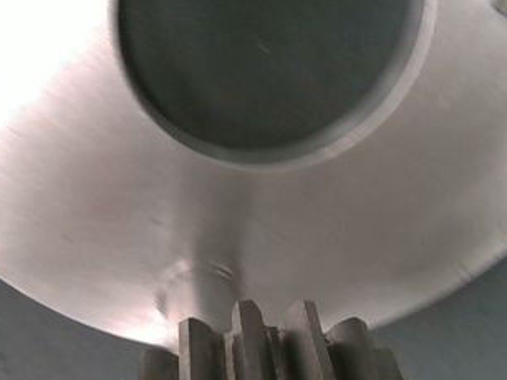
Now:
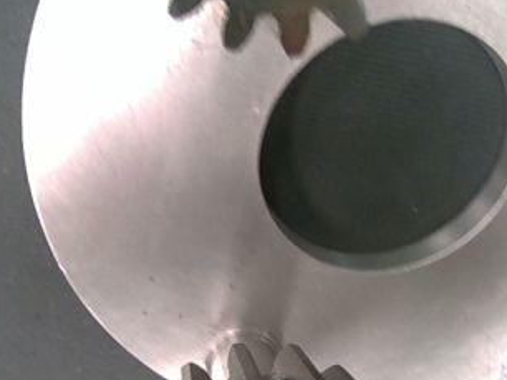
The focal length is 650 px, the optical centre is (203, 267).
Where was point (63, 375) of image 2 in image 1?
out of view
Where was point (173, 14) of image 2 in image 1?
out of view
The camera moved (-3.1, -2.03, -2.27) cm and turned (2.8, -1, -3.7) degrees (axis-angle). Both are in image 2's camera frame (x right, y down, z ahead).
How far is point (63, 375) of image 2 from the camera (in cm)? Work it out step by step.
In image 1: out of view, so can't triangulate
Estimated depth ≈ 15.9 cm
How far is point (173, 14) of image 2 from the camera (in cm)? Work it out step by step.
In image 1: out of view, so can't triangulate
Estimated depth ≈ 10.6 cm
